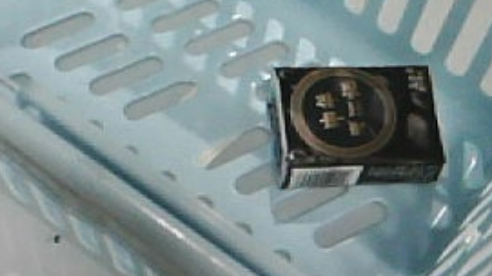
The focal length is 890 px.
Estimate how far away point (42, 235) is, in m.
0.41
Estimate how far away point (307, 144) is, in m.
0.40
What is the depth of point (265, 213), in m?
0.41
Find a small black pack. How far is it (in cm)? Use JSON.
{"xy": [358, 126], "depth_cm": 40.0}
